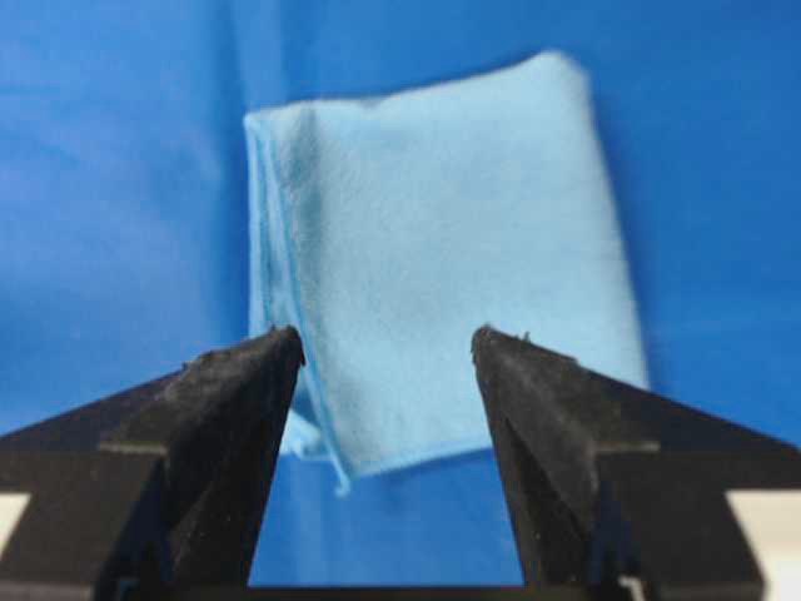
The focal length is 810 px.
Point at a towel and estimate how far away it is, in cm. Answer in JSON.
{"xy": [421, 215], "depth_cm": 33.0}
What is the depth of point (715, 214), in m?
0.34
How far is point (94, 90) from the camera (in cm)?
36.2
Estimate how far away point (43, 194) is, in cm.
34.9
